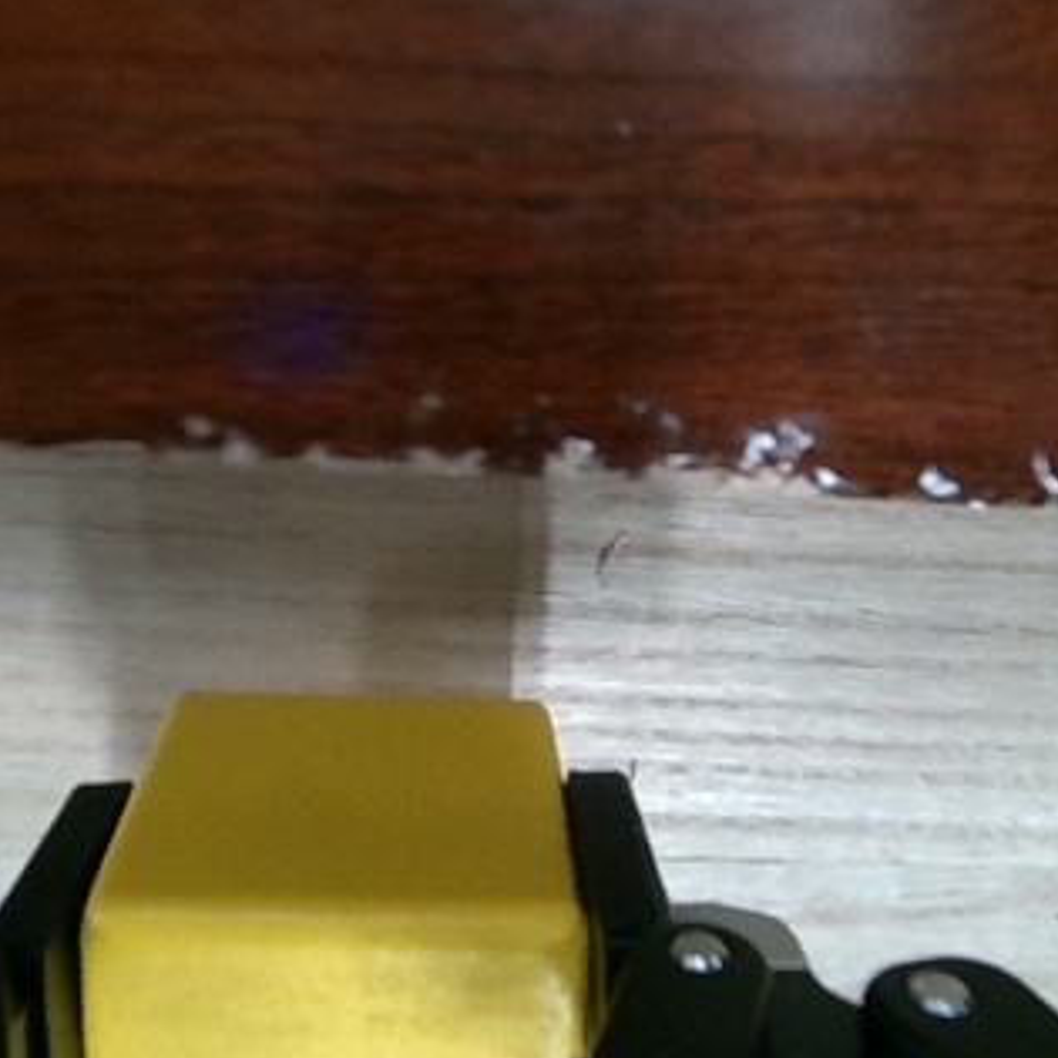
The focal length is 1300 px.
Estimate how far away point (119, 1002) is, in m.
0.121
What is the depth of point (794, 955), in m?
0.127
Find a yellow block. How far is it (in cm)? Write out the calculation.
Pixel: (334, 921)
Edge pixels: (85, 930), (586, 930)
Apparent size = 586 − 85 = 501 px
Physical size ≈ 4.7 cm
Distance = focal length × physical size ÷ apparent size = 1300 × 4.7 ÷ 501 = 12.2 cm
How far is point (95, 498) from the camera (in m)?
0.184
